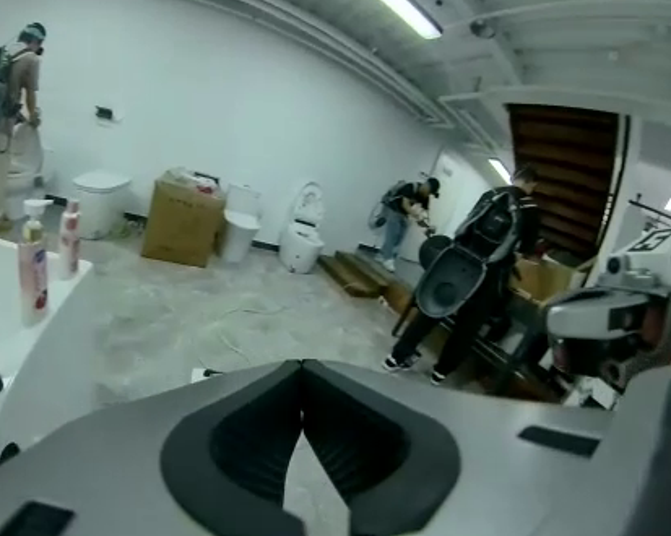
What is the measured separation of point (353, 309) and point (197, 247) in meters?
1.580

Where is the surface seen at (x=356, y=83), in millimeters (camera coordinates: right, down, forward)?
(336, -2328, 2644)

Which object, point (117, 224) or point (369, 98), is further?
point (369, 98)

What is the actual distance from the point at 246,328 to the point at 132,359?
28.01 inches

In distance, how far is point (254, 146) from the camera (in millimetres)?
2417

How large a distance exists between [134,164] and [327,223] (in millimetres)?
2462

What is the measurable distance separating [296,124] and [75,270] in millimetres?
2700

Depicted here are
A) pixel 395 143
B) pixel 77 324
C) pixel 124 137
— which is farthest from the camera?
pixel 395 143

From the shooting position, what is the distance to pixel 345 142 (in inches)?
115.37

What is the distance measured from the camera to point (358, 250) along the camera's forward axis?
3850 millimetres

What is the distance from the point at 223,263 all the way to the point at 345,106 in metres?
2.400

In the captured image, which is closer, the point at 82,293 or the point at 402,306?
the point at 82,293

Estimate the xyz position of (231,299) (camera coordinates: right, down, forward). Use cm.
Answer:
(-76.8, 24.7, 171.7)

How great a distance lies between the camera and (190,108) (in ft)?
6.252

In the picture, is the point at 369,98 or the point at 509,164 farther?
the point at 509,164

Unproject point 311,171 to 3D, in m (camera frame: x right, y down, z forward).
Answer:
(-0.285, -1.202, 2.883)

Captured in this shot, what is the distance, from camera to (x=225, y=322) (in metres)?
1.454

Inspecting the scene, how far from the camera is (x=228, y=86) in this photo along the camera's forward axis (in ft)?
6.515

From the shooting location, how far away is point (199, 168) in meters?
2.222

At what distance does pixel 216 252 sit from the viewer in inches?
91.23

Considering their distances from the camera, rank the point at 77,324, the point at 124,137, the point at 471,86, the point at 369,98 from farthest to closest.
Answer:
the point at 369,98 > the point at 471,86 > the point at 124,137 > the point at 77,324

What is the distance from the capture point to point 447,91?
2.518 m

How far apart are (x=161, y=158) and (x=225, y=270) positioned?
139.5cm
